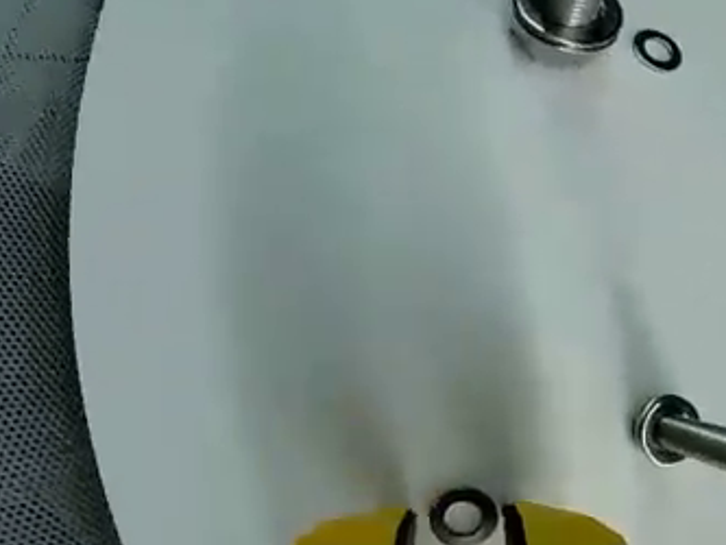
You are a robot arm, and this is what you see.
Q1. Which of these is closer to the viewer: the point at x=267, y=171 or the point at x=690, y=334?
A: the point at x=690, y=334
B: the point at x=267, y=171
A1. A

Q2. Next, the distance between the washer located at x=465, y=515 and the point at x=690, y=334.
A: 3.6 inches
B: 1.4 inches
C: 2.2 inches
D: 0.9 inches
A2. A

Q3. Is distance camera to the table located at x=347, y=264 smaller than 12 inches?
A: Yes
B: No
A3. A

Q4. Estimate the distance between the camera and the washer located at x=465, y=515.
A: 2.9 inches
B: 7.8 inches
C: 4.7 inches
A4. C

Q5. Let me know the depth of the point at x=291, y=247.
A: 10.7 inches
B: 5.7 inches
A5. B

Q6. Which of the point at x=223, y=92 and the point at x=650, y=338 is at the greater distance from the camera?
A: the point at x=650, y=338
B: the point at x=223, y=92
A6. B

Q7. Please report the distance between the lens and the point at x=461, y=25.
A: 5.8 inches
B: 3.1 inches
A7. A

